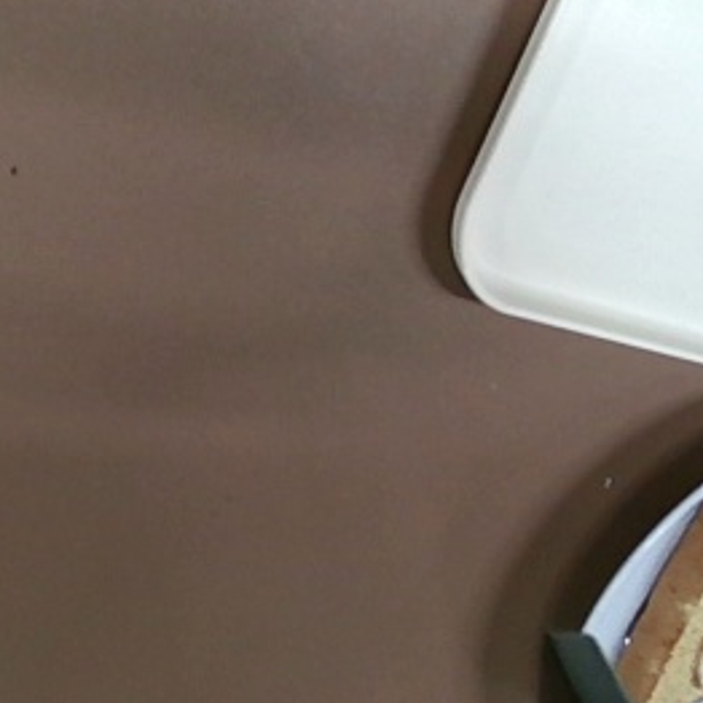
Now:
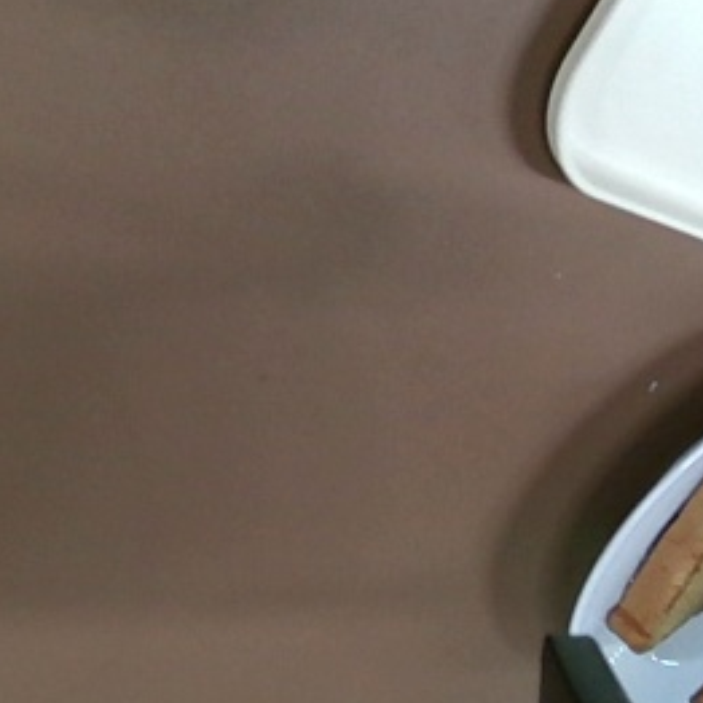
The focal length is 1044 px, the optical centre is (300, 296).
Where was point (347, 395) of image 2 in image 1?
[309, 510]
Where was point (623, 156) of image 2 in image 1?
[531, 274]
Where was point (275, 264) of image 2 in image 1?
[224, 396]
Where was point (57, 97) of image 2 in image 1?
[17, 269]
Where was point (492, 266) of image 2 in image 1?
[427, 383]
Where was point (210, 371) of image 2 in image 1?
[178, 496]
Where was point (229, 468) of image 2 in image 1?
[206, 585]
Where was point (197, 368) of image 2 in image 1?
[165, 494]
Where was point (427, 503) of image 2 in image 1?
[403, 609]
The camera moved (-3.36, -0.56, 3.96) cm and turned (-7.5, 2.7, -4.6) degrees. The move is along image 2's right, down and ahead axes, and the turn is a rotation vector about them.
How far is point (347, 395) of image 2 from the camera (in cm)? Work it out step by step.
In image 1: (309, 510)
Lens distortion: small
Corrected for the turn = (309, 510) rotated by (7.5, -2.7, 4.6) degrees = (249, 369)
Disparity in x = 249 - 347 = -98 px
Pixels from centre = 249 - 300 = -51 px
Depth = (focal length × move right - pixels from centre × move ahead) / disparity = (1044 × (-3.36) - (-51) × 3.96) / (-98) = (-3507.84 - (-201.96)) / (-98) = -3305.88 / (-98) = 33.7 cm
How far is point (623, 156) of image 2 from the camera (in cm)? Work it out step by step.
In image 1: (531, 274)
Lens distortion: small
Corrected for the turn = (531, 274) rotated by (7.5, -2.7, 4.6) degrees = (488, 154)
Disparity in x = 488 - 623 = -135 px
Pixels from centre = 488 - 300 = 188 px
Depth = (focal length × move right - pixels from centre × move ahead) / disparity = (1044 × (-3.36) - 188 × 3.96) / (-135) = (-3507.84 - 744.48) / (-135) = -4252.32 / (-135) = 31.5 cm
